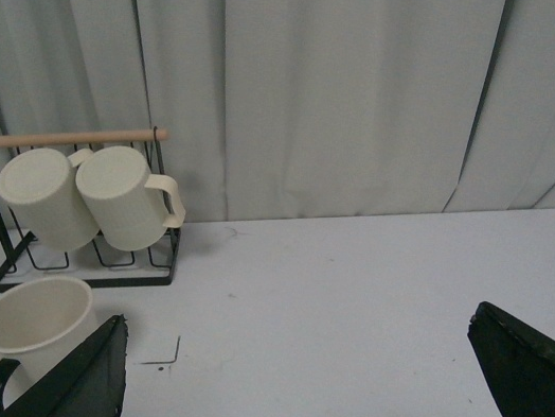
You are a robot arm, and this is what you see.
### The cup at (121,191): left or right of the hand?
left

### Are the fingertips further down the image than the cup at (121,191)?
yes

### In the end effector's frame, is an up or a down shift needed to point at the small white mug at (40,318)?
down

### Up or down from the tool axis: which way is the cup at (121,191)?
down

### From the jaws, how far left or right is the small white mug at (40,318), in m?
left: 0.210 metres

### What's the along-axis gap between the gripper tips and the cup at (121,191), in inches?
11.9 inches

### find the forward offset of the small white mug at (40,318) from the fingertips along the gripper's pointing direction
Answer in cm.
23.1 centimetres

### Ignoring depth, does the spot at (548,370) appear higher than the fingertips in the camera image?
no

